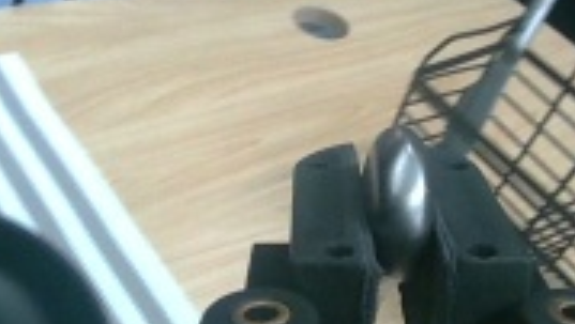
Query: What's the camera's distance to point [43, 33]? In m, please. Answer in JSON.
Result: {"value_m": 0.507}
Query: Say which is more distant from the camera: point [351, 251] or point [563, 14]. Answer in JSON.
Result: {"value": "point [563, 14]"}
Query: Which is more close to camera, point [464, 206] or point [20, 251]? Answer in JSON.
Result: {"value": "point [464, 206]"}
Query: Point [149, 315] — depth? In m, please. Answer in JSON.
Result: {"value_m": 0.359}
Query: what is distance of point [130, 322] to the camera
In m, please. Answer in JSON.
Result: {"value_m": 0.354}
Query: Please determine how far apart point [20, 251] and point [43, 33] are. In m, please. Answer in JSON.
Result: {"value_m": 0.219}
